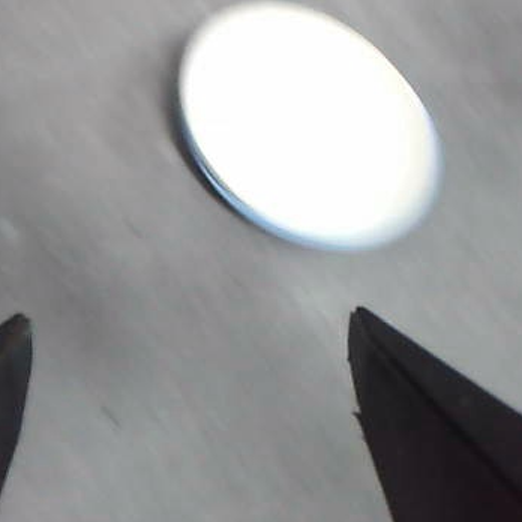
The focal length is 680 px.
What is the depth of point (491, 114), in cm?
59.3
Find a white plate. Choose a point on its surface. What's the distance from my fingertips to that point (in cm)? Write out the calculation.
Where the fingertips would meet: at (198, 331), depth ≈ 12.3 cm
White plate: at (309, 132), depth ≈ 53.0 cm
Forward = object depth - fingertip depth = 53.0 - 12.3 = 40.7 cm
Right of the fingertips ≈ 9.0 cm
Down from the fingertips ≈ -5.7 cm
Straight-line distance = √(forward² + right² + down²) = √(40.7² + 9.0² + (-5.7)²) = 42.1 cm
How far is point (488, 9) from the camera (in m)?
0.66
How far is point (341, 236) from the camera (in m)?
0.49
